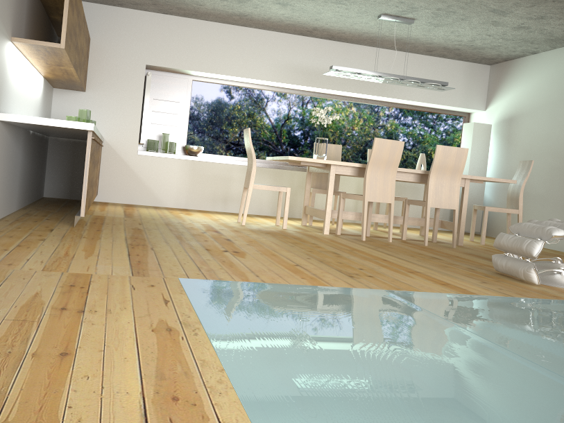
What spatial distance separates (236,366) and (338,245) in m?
3.70

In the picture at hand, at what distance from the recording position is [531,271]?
4.08m

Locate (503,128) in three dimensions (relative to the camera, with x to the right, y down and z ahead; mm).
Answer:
(3052, -1146, 8540)

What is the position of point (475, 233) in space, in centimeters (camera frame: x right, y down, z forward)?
(280, 31, 900)

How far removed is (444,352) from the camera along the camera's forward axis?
7.11ft

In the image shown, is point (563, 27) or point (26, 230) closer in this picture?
point (26, 230)

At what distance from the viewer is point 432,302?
3104 millimetres

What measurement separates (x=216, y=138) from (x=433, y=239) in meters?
3.33

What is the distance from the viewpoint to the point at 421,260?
4.90 metres

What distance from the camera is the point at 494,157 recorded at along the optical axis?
867 cm

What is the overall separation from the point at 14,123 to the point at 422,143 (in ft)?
20.4

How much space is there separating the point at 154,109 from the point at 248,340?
6516mm

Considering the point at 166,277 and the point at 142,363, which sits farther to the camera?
the point at 166,277

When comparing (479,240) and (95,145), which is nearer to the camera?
(95,145)

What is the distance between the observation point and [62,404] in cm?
137

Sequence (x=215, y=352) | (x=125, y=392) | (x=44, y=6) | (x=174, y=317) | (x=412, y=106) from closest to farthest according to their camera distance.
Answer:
(x=125, y=392) < (x=215, y=352) < (x=174, y=317) < (x=44, y=6) < (x=412, y=106)

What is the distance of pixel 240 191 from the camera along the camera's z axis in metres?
8.14

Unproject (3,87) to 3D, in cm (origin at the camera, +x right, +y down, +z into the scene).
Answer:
(-201, -89, 436)

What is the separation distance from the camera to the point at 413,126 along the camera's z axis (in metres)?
9.18

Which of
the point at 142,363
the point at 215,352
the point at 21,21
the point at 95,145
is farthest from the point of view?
the point at 95,145

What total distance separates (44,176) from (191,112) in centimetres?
212

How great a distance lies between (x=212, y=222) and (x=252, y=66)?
2.69m

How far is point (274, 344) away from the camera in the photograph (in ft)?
6.66
